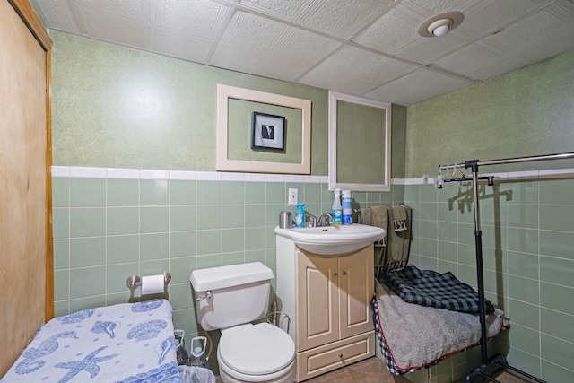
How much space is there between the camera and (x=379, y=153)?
237 centimetres

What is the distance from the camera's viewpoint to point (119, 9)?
1.17 m

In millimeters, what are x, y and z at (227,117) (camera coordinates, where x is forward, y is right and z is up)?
(1733, -404, 498)

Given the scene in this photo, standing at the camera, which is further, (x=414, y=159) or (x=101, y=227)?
(x=414, y=159)

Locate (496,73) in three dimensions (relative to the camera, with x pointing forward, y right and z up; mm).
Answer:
(1810, 1482, 838)

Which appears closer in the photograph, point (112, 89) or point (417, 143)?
point (112, 89)

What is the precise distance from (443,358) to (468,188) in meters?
1.24

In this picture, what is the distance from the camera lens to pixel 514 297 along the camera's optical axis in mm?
1768

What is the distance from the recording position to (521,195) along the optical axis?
173 cm

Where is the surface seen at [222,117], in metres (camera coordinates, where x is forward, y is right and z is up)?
(1.71, -0.43, 0.49)

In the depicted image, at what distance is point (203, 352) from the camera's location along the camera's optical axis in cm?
139

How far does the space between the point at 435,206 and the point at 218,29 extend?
214 centimetres

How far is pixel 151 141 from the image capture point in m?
1.55

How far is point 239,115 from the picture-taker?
1.79m

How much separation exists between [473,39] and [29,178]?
2.31 m

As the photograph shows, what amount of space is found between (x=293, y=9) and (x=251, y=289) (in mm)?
1526

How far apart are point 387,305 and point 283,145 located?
1.38 metres

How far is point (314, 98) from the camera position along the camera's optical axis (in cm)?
205

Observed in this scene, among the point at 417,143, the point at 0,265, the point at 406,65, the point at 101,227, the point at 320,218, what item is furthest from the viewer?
the point at 417,143

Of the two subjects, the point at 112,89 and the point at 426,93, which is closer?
the point at 112,89

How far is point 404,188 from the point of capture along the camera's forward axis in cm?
252

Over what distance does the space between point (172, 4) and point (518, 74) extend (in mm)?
2180

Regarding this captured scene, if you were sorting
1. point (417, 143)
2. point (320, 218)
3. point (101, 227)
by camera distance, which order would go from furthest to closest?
point (417, 143) → point (320, 218) → point (101, 227)
